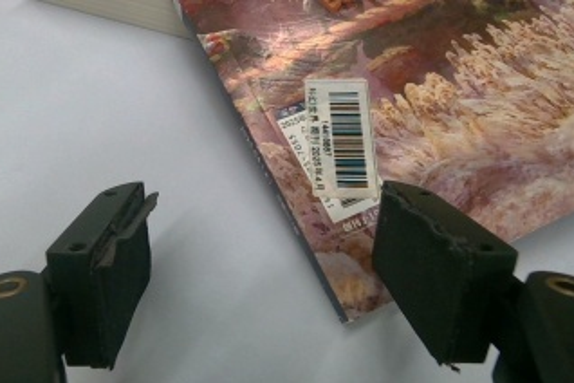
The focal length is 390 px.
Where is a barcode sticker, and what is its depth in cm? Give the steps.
Pixel: (343, 158)
Endpoints: (308, 141), (371, 137)
Size in the image = √((371 − 308)² + (141 − 137)²) = 63 px
True size ≈ 1.7 cm
Distance = focal length × true size / size in the image = 390 × 1.7 / 63 = 10.5 cm
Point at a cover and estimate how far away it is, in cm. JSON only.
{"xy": [491, 73], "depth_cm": 11.4}
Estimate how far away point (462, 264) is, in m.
0.065
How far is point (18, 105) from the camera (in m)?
0.133
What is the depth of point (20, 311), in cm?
5.8
